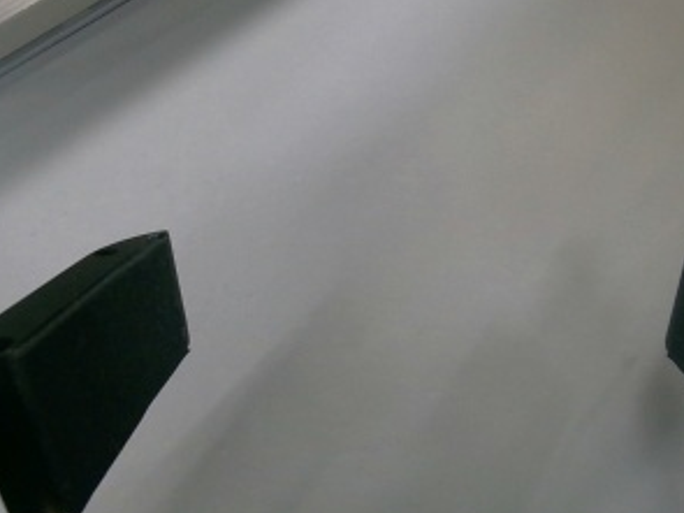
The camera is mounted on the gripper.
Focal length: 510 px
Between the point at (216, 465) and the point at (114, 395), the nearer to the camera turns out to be the point at (114, 395).
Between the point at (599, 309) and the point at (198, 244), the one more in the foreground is the point at (599, 309).
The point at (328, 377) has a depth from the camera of 12.3 cm.
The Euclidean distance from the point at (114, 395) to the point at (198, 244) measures 7.5 cm.
